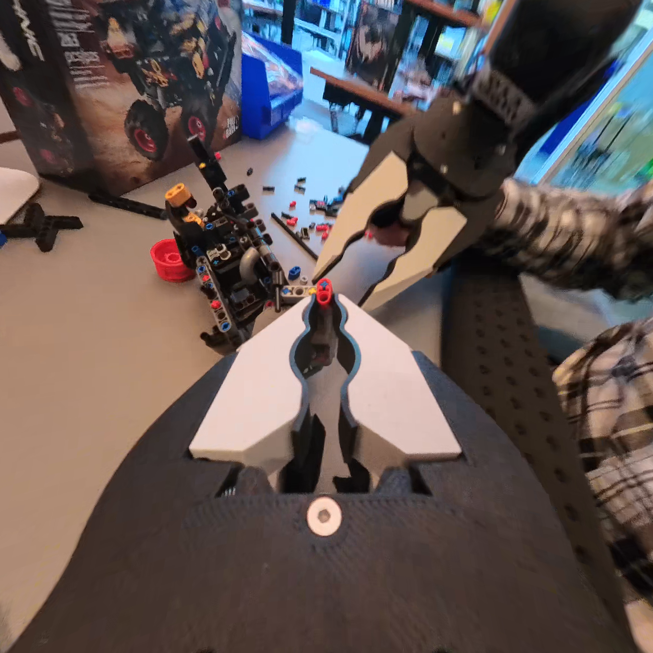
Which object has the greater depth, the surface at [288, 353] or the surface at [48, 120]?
The surface at [48, 120]
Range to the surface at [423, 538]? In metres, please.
0.046m
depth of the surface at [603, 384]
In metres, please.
0.226m
